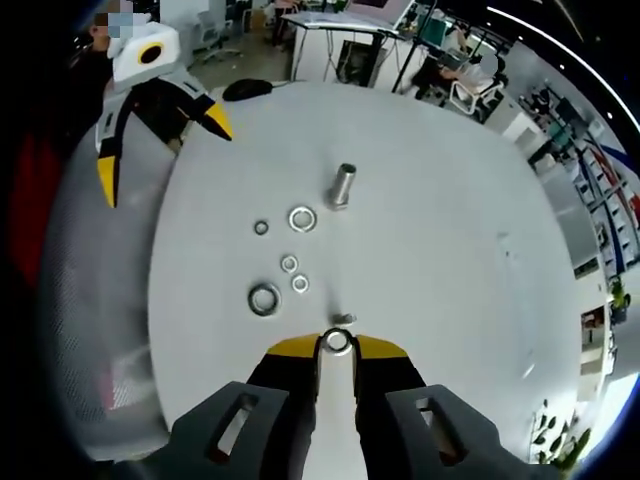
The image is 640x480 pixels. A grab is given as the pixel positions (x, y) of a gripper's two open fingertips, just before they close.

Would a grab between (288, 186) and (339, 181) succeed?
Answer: No

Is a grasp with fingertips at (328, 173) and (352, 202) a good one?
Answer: Yes

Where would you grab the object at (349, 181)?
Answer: [[324, 182], [357, 194]]

